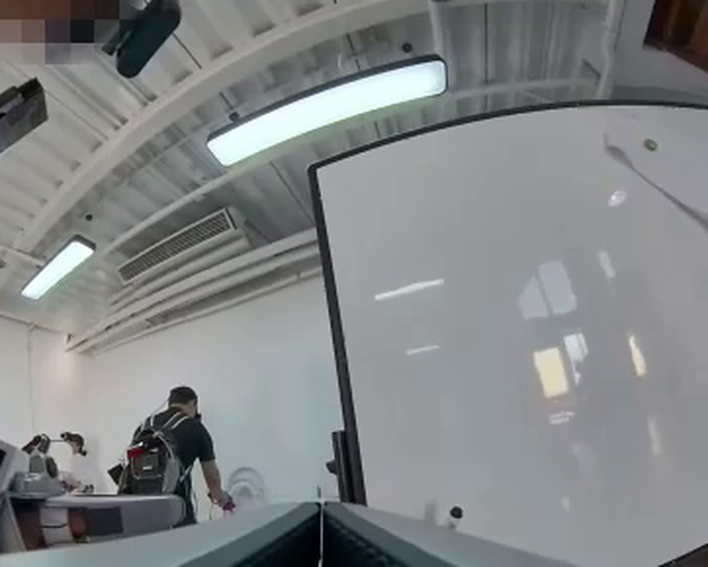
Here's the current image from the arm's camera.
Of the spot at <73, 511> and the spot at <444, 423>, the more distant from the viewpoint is the spot at <444, 423>.
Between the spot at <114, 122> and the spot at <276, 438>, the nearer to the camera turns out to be the spot at <114, 122>.
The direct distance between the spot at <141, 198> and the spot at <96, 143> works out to 1.7 feet.
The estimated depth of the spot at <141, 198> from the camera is 6.2 feet.
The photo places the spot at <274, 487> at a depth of 6.1 feet.
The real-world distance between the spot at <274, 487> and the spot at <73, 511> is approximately 7.5 feet.
